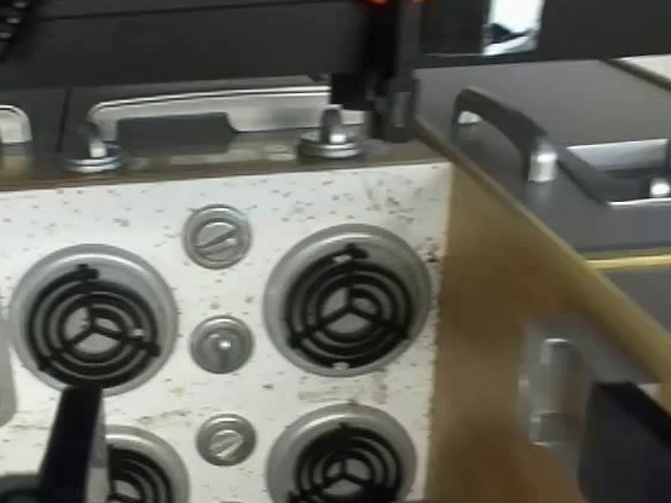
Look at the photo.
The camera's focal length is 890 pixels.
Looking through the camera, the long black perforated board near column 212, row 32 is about 0.471 metres away.
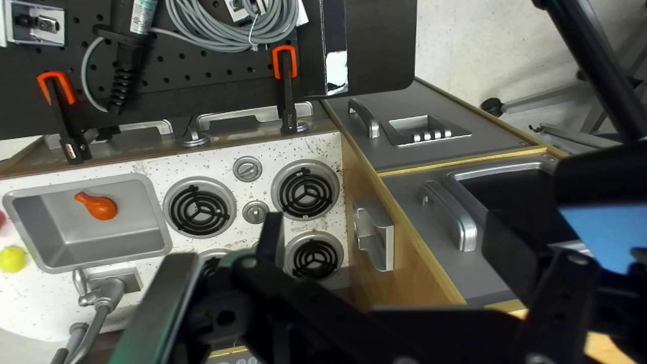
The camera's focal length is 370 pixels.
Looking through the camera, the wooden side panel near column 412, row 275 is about 0.420 metres away.
